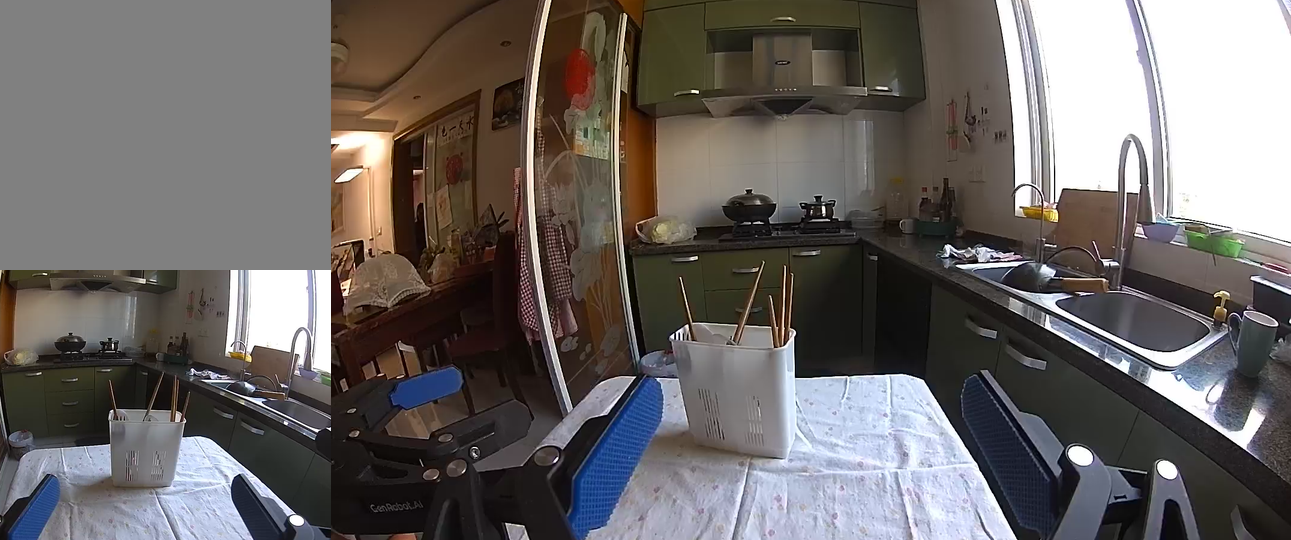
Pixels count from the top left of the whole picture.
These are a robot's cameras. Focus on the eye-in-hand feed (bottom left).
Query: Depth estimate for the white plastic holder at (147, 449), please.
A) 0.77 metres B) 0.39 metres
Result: B
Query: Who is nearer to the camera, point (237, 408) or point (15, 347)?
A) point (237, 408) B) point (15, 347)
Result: A
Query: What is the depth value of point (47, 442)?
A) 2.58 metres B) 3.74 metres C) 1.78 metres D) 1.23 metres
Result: C
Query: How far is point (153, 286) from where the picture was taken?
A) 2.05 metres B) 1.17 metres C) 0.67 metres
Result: A
